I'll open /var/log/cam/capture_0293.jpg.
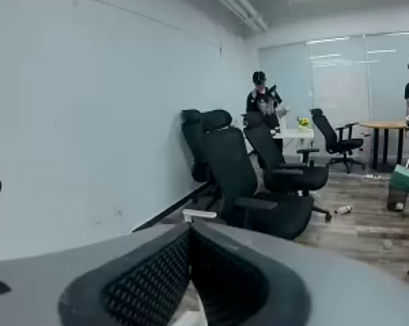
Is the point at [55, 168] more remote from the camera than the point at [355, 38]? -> No
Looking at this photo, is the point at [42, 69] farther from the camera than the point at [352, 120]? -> No
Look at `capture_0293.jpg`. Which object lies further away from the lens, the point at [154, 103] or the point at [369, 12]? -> point at [369, 12]
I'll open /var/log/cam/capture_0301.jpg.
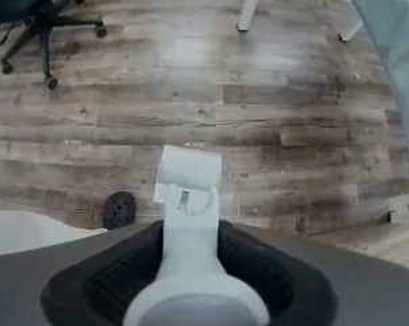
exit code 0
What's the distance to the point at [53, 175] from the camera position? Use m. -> 0.78
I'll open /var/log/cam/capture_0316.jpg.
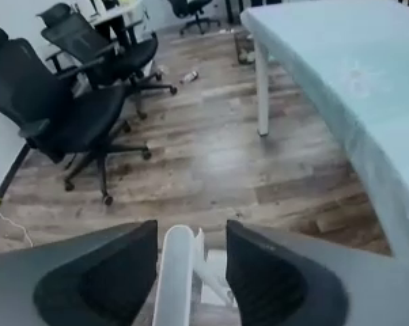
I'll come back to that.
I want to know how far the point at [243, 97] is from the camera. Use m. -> 1.53
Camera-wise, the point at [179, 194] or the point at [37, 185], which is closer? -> point at [179, 194]
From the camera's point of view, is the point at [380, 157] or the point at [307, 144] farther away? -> point at [307, 144]
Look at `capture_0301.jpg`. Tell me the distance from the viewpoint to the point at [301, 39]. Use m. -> 0.99
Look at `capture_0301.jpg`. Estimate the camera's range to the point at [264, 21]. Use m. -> 0.98
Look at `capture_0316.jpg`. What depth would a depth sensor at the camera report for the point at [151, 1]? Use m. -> 2.83
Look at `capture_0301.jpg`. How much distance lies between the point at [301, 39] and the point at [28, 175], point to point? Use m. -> 1.59
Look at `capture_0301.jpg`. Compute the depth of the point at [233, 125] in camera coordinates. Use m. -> 0.88
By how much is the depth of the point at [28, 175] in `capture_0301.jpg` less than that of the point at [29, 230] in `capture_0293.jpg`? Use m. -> 0.31
